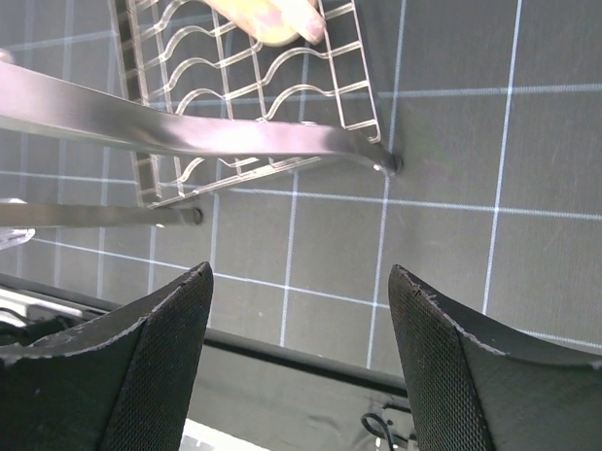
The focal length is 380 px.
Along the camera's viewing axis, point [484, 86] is 34.7 centimeters out.
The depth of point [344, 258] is 41.1 centimeters.
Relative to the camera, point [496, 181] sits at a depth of 34.6 centimeters.
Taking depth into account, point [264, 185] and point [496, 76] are 26.4 centimeters apart.
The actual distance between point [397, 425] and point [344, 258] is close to 17.9 centimeters.
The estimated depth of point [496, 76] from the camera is 34.3 centimeters.
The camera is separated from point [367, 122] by 39.3 centimeters.
